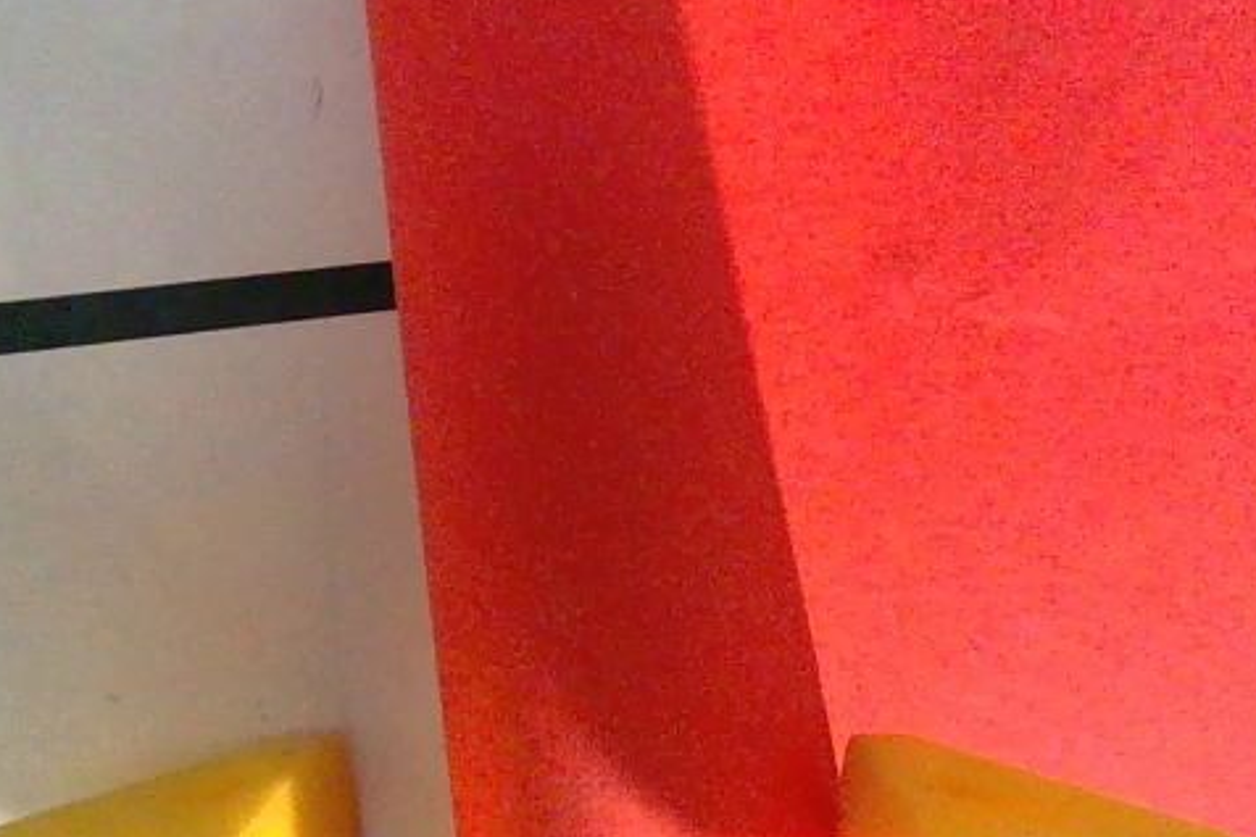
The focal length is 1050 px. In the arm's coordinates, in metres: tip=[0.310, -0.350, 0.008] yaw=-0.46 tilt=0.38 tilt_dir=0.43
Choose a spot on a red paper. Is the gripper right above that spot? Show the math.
Red paper: pixel (854, 253)
Spot straight below the gripper: (587, 782)
Offset right in the image ≈ 0.023 m
Offset up in the image ≈ 0.047 m
Image right, in the arm's axes = (cos(yaw), sin(yaw)) = (cos(-0.46), sin(-0.46)) = (0.896, -0.444)
Image up, in the arm's axes = (-sin(yaw), cos(yaw)) = (0.444, 0.896)
Move = offset right × image right + offset up × image up = 0.023 × (0.896, -0.444) + 0.047 × (0.444, 0.896) = (0.041, 0.032) m
Goal = tip + move = (0.310, -0.350) + (0.041, 0.032) = (0.351, -0.318) m
Distance to move = √(0.041² + 0.032²) = 0.052 m
Lined up (within 0.02 m)? 0.052 ≥ 0.02, so no
